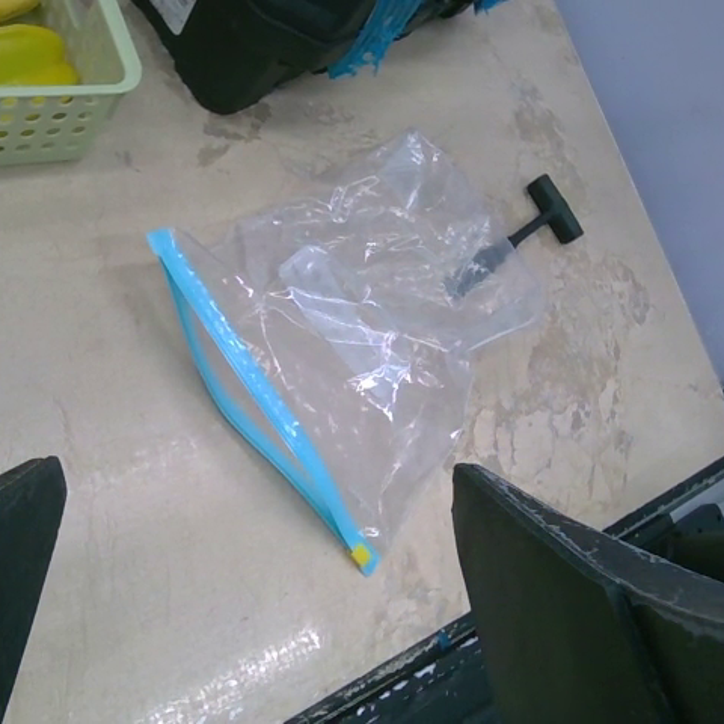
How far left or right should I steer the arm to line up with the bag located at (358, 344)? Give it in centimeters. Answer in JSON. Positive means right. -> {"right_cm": 6.0}
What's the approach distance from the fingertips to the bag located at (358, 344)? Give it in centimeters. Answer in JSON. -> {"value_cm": 25.6}
